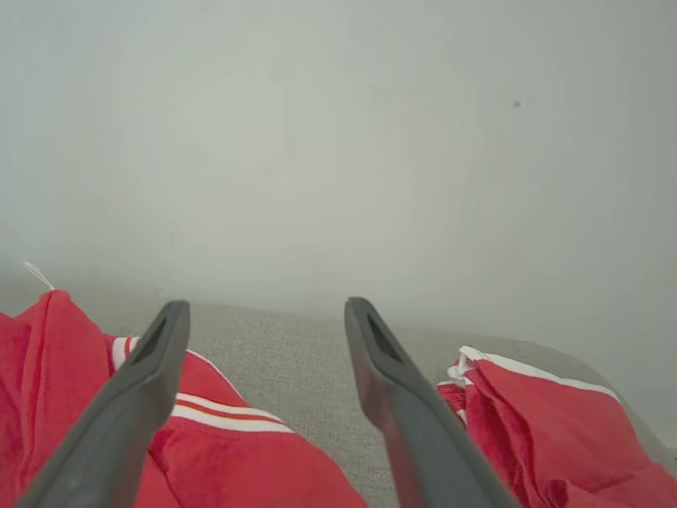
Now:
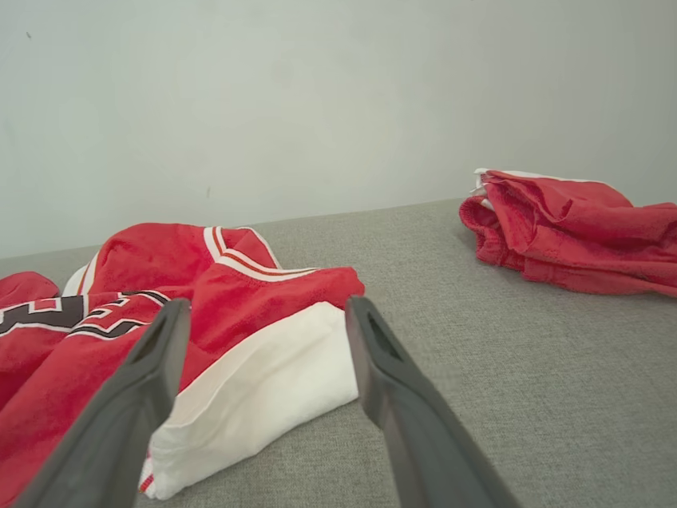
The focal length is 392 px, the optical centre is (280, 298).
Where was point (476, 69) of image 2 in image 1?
[497, 186]
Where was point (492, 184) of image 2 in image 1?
[476, 388]
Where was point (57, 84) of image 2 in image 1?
[20, 92]
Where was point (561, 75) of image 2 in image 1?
[591, 213]
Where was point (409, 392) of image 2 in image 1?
on the gripper
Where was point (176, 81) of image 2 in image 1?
[156, 121]
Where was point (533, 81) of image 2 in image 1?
[558, 213]
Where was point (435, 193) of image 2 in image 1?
[423, 303]
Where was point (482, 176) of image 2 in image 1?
[468, 361]
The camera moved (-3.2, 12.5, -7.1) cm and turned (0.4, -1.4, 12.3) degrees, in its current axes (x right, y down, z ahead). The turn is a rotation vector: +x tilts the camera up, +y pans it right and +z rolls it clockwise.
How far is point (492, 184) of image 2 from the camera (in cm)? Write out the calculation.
In image 1: (476, 388)
Lens distortion: small
Corrected for the turn = (476, 388) rotated by (-0.4, 1.4, -12.3) degrees = (504, 347)
Shift in y = 347 − 184 = 163 px
Pixels from centre = 347 − 298 = 49 px
Depth = (focal length × move down − pixels from centre × move ahead) / shift = (392 × 12.5 − 49 × (-7.1)) / 163 = (4900 − (-347.9)) / 163 = 5247.9 / 163 = 32.2 cm
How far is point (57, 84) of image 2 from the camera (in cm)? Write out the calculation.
In image 1: (20, 92)
Lens distortion: small
Corrected for the turn = (20, 92) rotated by (-0.4, 1.4, -12.3) degrees = (-2, 157)
Shift in y = 157 − 84 = 73 px
Pixels from centre = 157 − 298 = -141 px
Depth = (focal length × move down − pixels from centre × move ahead) / shift = (392 × 12.5 − (-141) × (-7.1)) / 73 = (4900 − 1001.1) / 73 = 3898.9 / 73 = 53.4 cm
